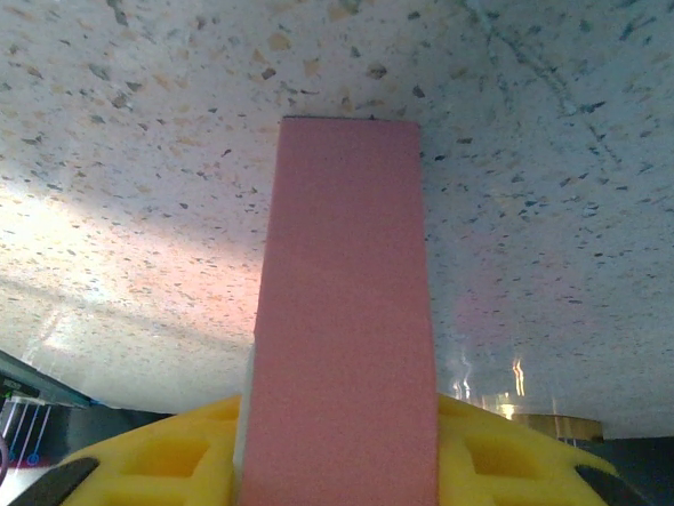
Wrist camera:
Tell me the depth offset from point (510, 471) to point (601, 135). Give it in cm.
2.0

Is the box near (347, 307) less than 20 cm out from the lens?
Yep.

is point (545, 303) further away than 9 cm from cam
Yep.

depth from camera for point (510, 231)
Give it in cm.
12.6

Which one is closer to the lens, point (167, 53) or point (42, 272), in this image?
point (167, 53)

